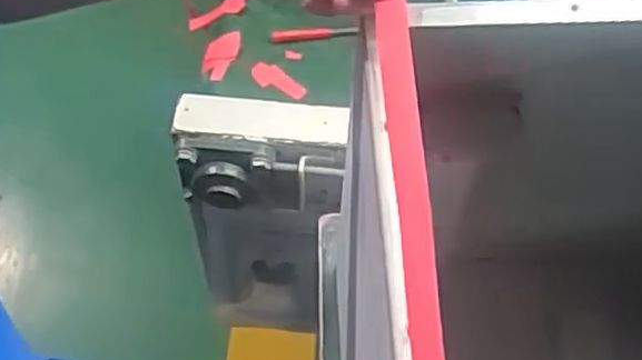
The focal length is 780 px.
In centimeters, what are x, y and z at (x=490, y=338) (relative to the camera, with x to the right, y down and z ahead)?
(14.0, 13.2, 65.6)

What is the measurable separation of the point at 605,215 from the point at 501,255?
90 mm

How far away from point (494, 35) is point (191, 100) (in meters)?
0.394

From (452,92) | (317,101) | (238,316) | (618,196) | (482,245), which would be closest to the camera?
(452,92)

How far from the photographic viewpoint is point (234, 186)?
2.376 feet

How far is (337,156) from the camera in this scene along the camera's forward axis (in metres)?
0.713

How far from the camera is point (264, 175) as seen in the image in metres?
0.711

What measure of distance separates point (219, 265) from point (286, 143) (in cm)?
25.2

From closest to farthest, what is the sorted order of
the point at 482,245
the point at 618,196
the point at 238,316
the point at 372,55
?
the point at 372,55, the point at 618,196, the point at 482,245, the point at 238,316

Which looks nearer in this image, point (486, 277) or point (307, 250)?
point (486, 277)

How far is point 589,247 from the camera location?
0.621 metres

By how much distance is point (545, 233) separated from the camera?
2.073 ft

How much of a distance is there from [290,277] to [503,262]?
0.324m

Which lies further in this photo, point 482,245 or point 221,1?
point 221,1

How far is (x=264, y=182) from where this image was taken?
72.5 centimetres

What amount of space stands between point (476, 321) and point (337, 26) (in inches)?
12.50

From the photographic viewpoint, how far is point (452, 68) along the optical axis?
432 millimetres

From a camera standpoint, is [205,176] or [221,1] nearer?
[205,176]

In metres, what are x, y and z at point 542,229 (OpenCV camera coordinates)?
(0.176, 0.039, 0.631)

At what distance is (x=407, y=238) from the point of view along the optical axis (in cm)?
29.0

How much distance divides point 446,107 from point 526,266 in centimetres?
24.0

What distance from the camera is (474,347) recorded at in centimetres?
66.1

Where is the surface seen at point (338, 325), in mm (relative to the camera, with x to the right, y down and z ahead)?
(14, 117, 629)
